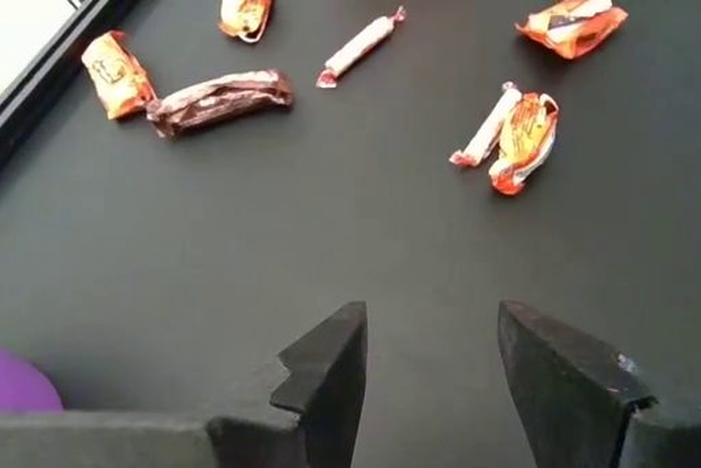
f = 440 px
Prompt: To get the tool pointing straight at the purple bucket located at [0, 383], which way do I go and by how much? No need to be exact.
Response: Shift 18 cm to the left and 7 cm down.

Prompt: How far forward must the end effector still travel before its fingertips draw even with the purple bucket located at [0, 383]? No need to be exact.
Response: Estimated 6 cm.

